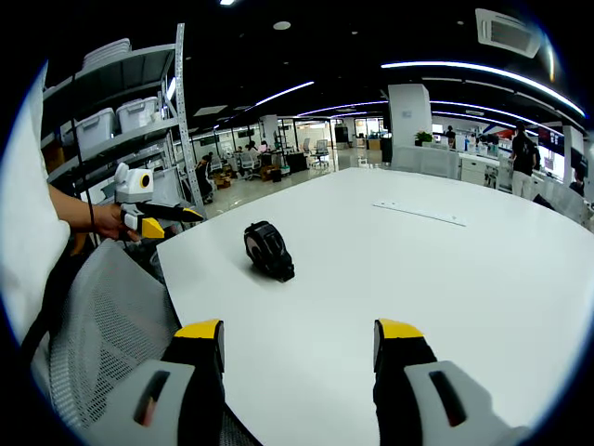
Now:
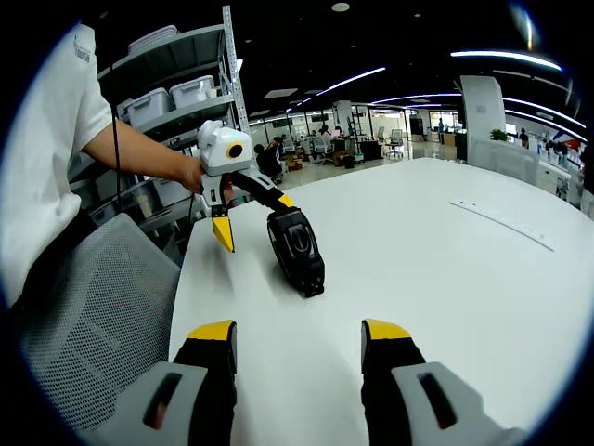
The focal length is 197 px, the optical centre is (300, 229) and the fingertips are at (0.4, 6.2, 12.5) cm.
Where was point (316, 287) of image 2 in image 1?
[289, 273]
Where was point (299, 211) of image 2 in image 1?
[268, 223]
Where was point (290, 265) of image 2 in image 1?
[268, 261]
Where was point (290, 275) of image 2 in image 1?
[270, 268]
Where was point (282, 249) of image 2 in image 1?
[263, 250]
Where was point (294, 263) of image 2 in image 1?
[272, 259]
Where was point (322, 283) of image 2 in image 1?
[293, 270]
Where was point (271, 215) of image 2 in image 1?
[249, 228]
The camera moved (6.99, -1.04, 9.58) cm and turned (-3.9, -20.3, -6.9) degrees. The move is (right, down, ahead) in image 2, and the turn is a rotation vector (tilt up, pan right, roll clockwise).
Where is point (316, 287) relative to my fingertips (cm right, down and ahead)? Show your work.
Same point in image 1: (289, 273)
Lens distortion: small
Without the rotation = (289, 273) rotated by (3.9, 20.3, 6.9) degrees = (355, 263)
Parallax in x = 355 - 316 = 39 px
Pixels from centre = 355 - 300 = 55 px
Depth = (focal length × move right - pixels from centre × move ahead) / parallax = (197 × 6.99 - 55 × 9.58) / 39 = (1377.03 - 526.9) / 39 = 850.13 / 39 = 21.8 cm
Right of the camera ≈ 1.9 cm
Down from the camera ≈ 6.6 cm
From the fingertips = (right, down, depth) - fingertips = (1.9, 6.6, 21.8) - (0.4, 6.2, 12.5) = (1.5, 0.4, 9.3) cm
Between the fingers? no
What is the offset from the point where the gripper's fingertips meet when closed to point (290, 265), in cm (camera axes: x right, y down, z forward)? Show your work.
Same point in image 1: (268, 261)
Lens distortion: small
Without the rotation = (268, 261) rotated by (3.9, 20.3, 6.9) degrees = (336, 248)
Parallax in x = 336 - 290 = 46 px
Pixels from centre = 336 - 300 = 36 px
Depth = (focal length × move right - pixels from centre × move ahead) / parallax = (197 × 6.99 - 36 × 9.58) / 46 = (1377.03 - 344.88) / 46 = 1032.15 / 46 = 22.4 cm
Right of the camera = (x - centre x) × depth / focal length = (290 - 300) × 22.4 / 197 = -1.1 cm
Down from the camera = (y - centre y) × depth / focal length = (265 - 229) × 22.4 / 197 = 4.1 cm
From the fingertips = (right, down, depth) - fingertips = (-1.1, 4.1, 22.4) - (0.4, 6.2, 12.5) = (-1.5, -2.1, 9.9) cm
Between the fingers? no
